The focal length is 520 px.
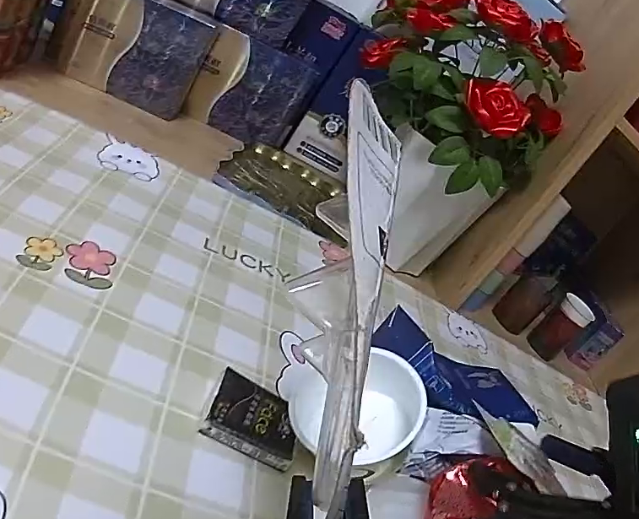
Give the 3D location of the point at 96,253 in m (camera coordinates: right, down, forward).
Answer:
(-0.179, -0.010, 0.394)

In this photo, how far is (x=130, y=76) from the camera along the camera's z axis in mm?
722

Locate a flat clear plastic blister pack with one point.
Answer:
[360,270]

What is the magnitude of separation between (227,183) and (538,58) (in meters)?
0.436

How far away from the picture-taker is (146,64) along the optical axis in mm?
715

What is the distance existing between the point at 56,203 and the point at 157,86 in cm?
38.5

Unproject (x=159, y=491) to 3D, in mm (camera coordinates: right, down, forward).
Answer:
(-91, 127, 261)

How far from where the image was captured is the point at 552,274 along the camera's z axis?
3.393ft

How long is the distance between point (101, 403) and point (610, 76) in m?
0.716

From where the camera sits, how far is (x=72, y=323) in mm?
323

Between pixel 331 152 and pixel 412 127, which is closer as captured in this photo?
pixel 412 127

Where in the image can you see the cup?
[369,405]

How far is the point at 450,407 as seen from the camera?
396mm

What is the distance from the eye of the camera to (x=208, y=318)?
40.4cm

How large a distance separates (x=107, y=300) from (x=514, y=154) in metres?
0.518

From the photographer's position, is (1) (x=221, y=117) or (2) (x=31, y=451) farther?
(1) (x=221, y=117)

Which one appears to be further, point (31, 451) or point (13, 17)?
point (13, 17)

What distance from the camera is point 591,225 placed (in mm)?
1035

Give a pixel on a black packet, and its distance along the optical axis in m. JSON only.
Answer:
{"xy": [251, 418], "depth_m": 0.322}

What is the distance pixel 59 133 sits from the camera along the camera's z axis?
50.8 centimetres
